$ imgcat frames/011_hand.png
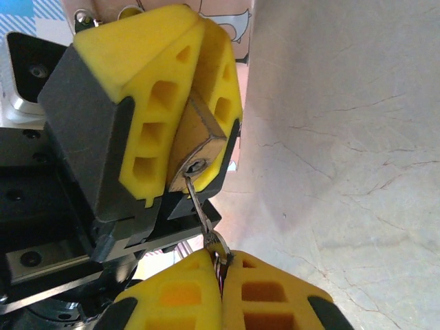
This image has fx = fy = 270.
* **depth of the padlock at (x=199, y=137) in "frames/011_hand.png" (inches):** 3
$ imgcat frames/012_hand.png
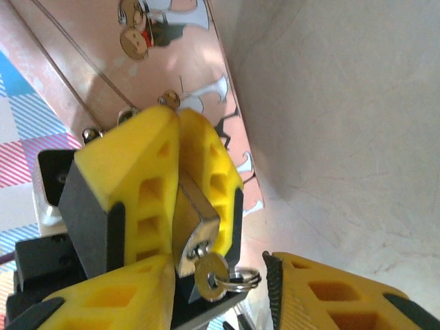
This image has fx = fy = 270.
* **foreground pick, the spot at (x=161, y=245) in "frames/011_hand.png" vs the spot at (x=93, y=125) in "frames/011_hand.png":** spot at (x=93, y=125) in "frames/011_hand.png"
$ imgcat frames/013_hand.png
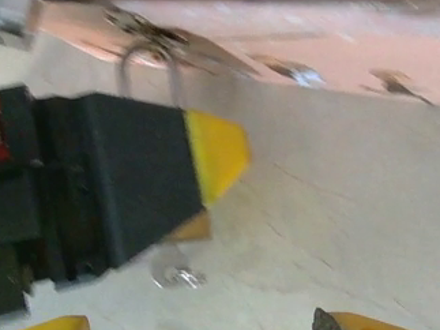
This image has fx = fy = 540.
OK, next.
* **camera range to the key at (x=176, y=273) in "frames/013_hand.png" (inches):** 10
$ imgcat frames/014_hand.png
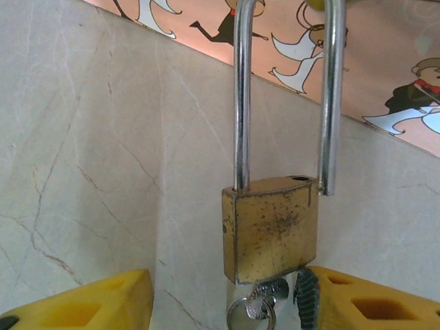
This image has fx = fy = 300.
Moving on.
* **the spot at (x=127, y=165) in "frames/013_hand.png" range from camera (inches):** 7
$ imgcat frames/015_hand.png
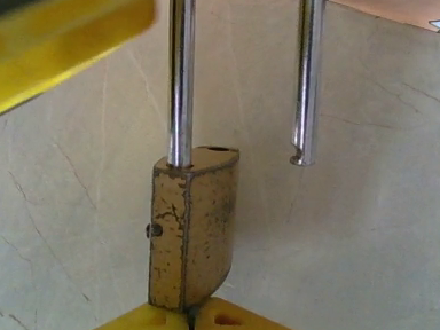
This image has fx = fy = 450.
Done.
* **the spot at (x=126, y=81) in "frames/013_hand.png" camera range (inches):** 11
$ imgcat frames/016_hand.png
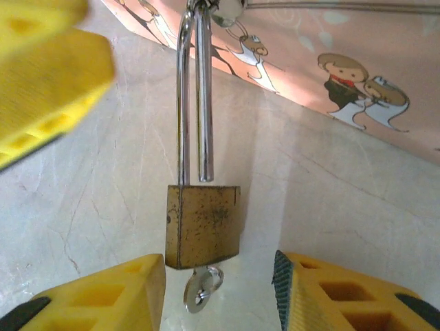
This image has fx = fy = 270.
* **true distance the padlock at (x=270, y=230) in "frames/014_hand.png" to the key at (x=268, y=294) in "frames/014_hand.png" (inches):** 1
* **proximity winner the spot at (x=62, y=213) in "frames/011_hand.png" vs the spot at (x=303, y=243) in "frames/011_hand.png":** spot at (x=62, y=213) in "frames/011_hand.png"
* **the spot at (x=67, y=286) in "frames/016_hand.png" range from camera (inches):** 3
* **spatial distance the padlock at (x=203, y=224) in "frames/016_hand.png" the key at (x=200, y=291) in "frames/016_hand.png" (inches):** 1
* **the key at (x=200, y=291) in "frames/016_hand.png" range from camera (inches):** 4
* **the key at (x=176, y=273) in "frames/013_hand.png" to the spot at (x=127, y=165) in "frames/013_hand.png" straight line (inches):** 4
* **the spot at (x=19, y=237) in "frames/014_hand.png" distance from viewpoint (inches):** 4
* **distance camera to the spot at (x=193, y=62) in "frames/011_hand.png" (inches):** 3
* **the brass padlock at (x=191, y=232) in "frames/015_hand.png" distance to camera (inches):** 3
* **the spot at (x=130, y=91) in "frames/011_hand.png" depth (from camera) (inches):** 3
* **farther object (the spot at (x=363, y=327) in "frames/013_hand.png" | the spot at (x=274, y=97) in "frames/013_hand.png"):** spot at (x=274, y=97) in "frames/013_hand.png"
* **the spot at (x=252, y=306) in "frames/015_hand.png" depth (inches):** 4
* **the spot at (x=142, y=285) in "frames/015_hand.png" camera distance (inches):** 4
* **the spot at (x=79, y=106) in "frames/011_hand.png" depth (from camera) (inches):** 3
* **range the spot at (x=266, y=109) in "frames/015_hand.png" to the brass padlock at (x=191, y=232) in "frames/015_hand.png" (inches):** 2
